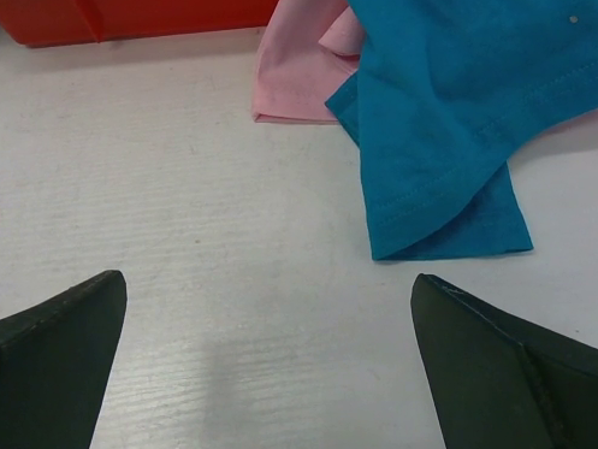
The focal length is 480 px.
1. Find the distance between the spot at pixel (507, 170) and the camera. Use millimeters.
227 millimeters
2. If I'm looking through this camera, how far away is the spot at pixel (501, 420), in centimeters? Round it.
9 centimeters
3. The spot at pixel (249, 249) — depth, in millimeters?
223 millimeters
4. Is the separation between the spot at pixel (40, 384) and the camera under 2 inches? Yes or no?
no
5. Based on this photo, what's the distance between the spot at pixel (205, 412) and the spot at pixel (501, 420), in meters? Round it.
0.13 meters
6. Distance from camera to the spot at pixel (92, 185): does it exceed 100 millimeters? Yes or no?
yes
